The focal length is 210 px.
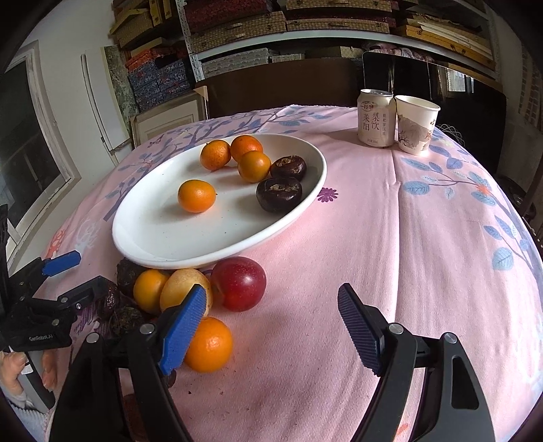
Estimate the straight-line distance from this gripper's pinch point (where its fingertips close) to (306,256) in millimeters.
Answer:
51

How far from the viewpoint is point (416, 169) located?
0.224 m

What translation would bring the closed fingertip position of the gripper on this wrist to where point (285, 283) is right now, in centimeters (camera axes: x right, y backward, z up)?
(0.8, -2.7, -0.2)

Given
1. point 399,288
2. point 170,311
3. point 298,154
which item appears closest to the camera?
point 170,311

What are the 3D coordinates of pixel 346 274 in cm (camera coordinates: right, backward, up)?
(5.6, -15.0, -3.2)

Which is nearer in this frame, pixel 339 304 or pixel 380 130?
pixel 339 304

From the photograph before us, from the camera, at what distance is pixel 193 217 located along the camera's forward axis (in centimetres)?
21.9

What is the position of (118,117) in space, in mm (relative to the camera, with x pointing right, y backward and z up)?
(-1101, -1020, 814)

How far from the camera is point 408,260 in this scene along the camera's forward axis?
143 mm

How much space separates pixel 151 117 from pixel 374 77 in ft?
4.458

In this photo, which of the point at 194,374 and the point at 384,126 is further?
the point at 384,126

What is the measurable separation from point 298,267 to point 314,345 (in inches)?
2.51

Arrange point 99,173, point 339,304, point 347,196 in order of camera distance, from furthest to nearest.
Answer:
point 99,173 → point 347,196 → point 339,304

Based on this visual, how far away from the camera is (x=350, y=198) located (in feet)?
0.683

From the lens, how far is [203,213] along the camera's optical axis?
0.722 ft

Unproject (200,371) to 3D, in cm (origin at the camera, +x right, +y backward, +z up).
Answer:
(-4.4, -10.0, -8.4)

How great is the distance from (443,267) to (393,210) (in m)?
0.078

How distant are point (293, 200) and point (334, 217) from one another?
44 mm

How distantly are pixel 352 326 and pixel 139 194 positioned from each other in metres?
0.293

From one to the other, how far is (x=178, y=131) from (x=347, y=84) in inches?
32.96

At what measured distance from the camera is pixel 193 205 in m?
0.203

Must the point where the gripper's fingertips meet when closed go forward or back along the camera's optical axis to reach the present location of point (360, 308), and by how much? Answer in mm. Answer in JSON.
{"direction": "back", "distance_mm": 44}

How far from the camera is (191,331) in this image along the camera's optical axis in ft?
0.283

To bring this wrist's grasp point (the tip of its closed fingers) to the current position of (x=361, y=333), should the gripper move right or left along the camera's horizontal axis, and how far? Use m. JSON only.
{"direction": "right", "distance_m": 0.037}

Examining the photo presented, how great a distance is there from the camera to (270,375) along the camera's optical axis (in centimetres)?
10.9

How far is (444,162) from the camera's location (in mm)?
221

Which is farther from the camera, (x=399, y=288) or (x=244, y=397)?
(x=399, y=288)
